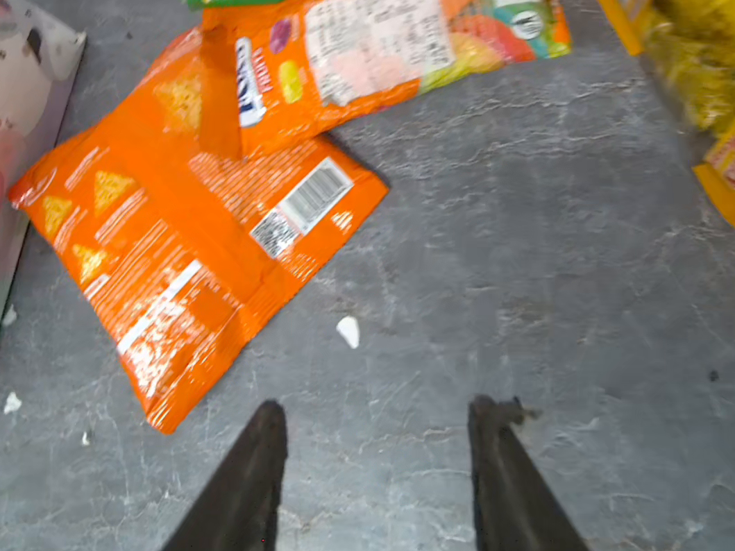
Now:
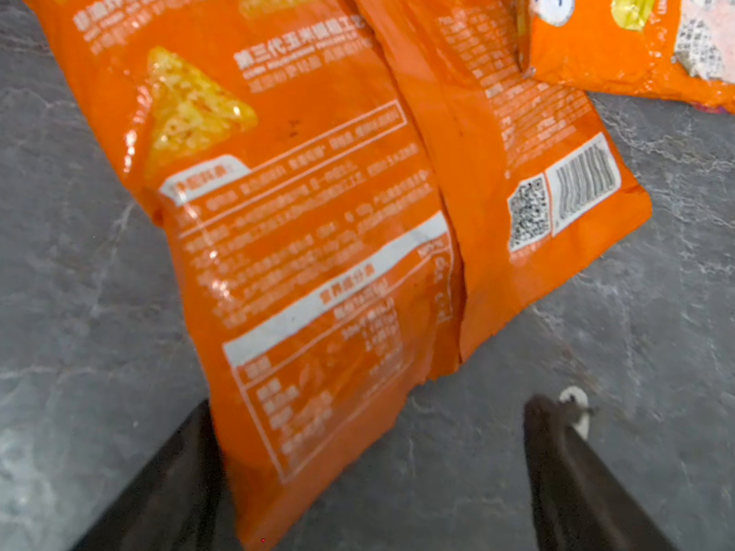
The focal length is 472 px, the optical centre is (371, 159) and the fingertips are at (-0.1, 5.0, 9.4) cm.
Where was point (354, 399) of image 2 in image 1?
[186, 356]
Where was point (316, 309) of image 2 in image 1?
[145, 323]
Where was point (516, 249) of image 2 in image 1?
[278, 253]
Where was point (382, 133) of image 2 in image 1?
[157, 237]
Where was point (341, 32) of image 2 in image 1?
[134, 200]
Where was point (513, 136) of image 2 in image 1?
[239, 200]
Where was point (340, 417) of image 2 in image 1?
[181, 366]
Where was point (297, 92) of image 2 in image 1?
[119, 237]
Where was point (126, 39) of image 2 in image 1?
[66, 246]
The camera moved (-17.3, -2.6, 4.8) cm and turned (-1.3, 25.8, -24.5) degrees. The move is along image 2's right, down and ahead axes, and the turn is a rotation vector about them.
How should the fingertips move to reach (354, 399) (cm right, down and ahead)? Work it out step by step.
In image 1: (186, 356)
Lens distortion: small
Without the rotation = (186, 356) rotated by (1.3, -25.8, 24.5) degrees = (-236, 233)
Disparity in x = -236 - 354 = -590 px
Pixels from centre = -236 - 371 = -607 px
Depth = (focal length · move right - pixels from centre · move ahead) / disparity = (472 · (-17.3) - (-607) · 4.8) / (-590) = (-8165.6 - (-2913.6)) / (-590) = -5252 / (-590) = 8.9 cm
Right of the camera ≈ -0.3 cm
Down from the camera ≈ 4.2 cm
Offset = (right, down, depth) - fingertips = (-0.3, 4.2, 8.9) - (-0.1, 5.0, 9.4) = (-0.2, -0.8, -0.5) cm
Between the fingers? yes
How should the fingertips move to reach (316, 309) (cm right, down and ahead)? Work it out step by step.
In image 1: (145, 323)
Lens distortion: small
Without the rotation = (145, 323) rotated by (1.3, -25.8, 24.5) degrees = (-294, 168)
Disparity in x = -294 - 316 = -610 px
Pixels from centre = -294 - 371 = -665 px
Depth = (focal length · move right - pixels from centre · move ahead) / disparity = (472 · (-17.3) - (-665) · 4.8) / (-610) = (-8165.6 - (-3192)) / (-610) = -4973.6 / (-610) = 8.2 cm
Right of the camera ≈ -1.0 cm
Down from the camera ≈ 2.4 cm
Offset = (right, down, depth) - fingertips = (-1.0, 2.4, 8.2) - (-0.1, 5.0, 9.4) = (-0.9, -2.6, -1.2) cm
Between the fingers? no
